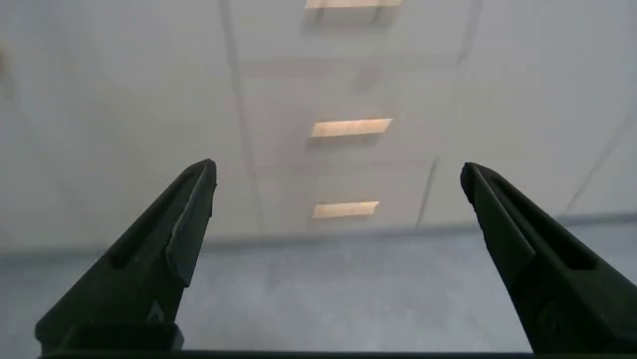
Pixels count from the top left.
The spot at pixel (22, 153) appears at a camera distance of 64.3 centimeters.
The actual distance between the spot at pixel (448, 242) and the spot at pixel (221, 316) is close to 61.8 centimeters.
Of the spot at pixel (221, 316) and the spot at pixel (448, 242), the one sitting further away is the spot at pixel (448, 242).
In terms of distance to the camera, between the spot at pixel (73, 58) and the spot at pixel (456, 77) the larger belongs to the spot at pixel (456, 77).
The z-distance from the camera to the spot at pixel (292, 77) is 58.8 centimeters.
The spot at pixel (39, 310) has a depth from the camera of 78.4 centimeters.
